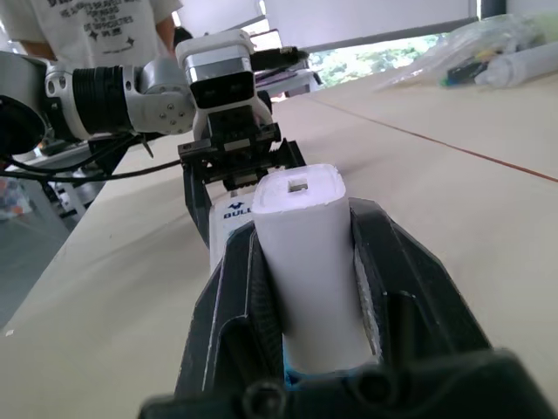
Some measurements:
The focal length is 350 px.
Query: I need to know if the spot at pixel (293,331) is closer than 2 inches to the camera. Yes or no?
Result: no
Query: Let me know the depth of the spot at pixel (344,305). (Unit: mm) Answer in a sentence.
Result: The spot at pixel (344,305) appears at a camera distance of 78 millimetres.
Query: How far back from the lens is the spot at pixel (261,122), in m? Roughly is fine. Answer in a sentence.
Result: From where the picture was taken, the spot at pixel (261,122) is about 0.25 metres away.
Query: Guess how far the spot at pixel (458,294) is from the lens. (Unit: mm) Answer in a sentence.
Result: The spot at pixel (458,294) appears at a camera distance of 61 millimetres.
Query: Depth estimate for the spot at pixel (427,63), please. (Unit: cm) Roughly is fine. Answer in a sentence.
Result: The estimated depth of the spot at pixel (427,63) from the camera is 54 centimetres.
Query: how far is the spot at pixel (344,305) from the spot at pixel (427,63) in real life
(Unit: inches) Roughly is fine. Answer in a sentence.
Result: The vector from the spot at pixel (427,63) to the spot at pixel (344,305) has a length of 22 inches.
